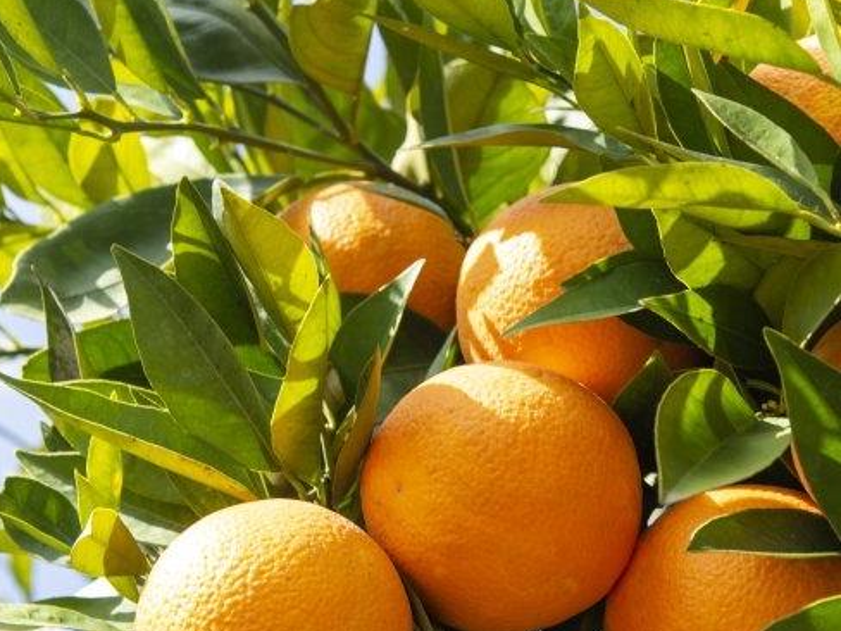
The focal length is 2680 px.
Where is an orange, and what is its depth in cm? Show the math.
Pixel: (504, 495)
Edges: (386, 423), (621, 571)
Apparent span = √((621 − 386)² + (571 − 423)²) = 278 px
True span ≈ 7.1 cm
Depth = focal length × true span / apparent span = 2680 × 7.1 / 278 = 68.4 cm
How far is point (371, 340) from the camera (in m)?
0.724
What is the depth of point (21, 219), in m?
0.935
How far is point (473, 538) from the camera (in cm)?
68.1
